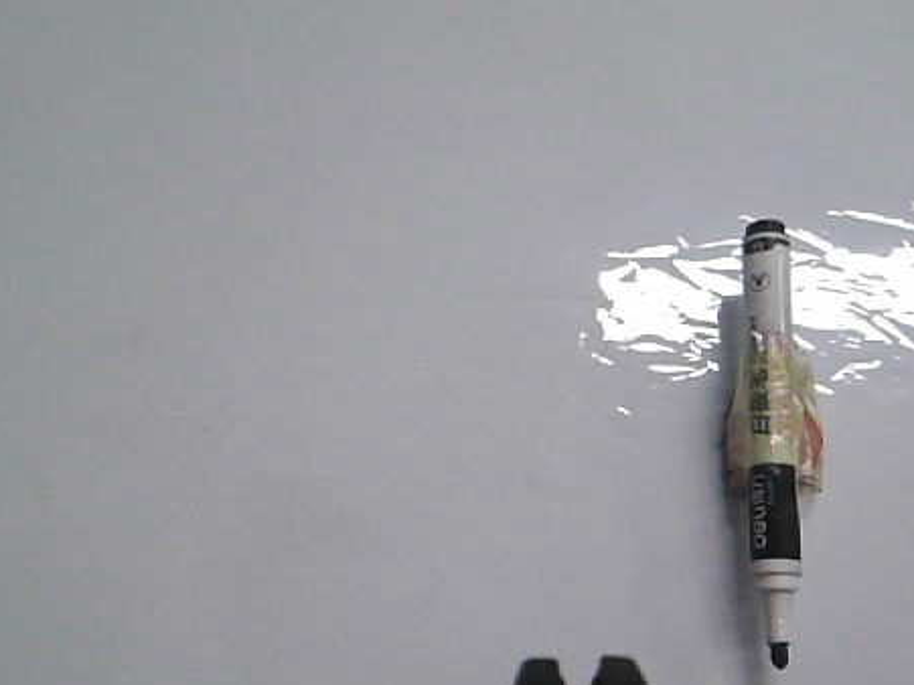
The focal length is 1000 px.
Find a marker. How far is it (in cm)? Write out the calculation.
Location: (767, 386)
Opposite edges: (762, 219), (773, 663)
Size in the image = sqrt((773 - 762)^2 + (663 - 219)^2) = 444 px
True size: about 13.3 cm
Depth = focal length * true size / size in the image = 1000 * 13.3 / 444 = 30.0 cm
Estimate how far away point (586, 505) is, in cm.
30.9
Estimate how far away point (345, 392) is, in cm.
31.9
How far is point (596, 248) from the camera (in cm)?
33.9
